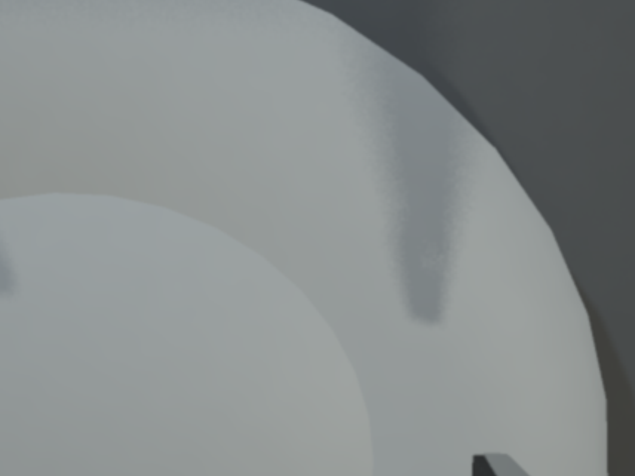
The camera depth at the plate @ [138, 282] is 150 millimetres.
A string stretched from the plate @ [138, 282] to point [588, 361] would measure 108 millimetres.
The camera depth at point [273, 34] is 125 millimetres.
